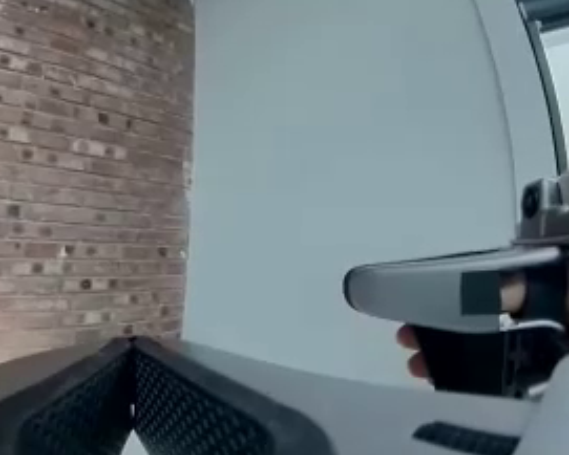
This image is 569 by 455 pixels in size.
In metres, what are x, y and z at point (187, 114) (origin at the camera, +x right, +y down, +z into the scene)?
(-0.369, -0.469, 1.222)

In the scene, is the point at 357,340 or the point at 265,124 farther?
the point at 265,124

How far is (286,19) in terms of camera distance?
1.063 metres

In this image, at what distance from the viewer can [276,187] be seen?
109.0 centimetres

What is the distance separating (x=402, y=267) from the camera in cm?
16.5

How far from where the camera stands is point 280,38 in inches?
42.37

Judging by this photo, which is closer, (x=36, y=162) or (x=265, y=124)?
(x=36, y=162)

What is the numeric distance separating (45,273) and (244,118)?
87.9 cm

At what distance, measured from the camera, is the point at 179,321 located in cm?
122.5

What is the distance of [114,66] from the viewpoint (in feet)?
3.005

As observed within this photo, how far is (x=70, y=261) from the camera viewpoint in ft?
2.690

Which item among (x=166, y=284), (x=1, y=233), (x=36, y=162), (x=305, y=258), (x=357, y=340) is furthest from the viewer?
(x=166, y=284)

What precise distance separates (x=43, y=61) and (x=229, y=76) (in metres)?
0.711

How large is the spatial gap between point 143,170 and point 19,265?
1.797 feet

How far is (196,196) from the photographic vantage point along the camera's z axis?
1.236 meters

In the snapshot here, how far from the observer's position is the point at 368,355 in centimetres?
94.1

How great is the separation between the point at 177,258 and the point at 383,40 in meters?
1.026

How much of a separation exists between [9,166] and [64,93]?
0.308 m

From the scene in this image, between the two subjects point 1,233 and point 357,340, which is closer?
point 1,233

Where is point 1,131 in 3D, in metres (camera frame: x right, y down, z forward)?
(-0.754, -0.267, 0.602)

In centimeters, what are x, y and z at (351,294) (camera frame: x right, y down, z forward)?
(3.7, 3.6, 18.4)

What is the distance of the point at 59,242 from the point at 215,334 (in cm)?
66.6

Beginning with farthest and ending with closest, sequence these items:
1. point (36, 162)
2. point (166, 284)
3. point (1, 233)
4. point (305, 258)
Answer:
point (166, 284) → point (305, 258) → point (36, 162) → point (1, 233)
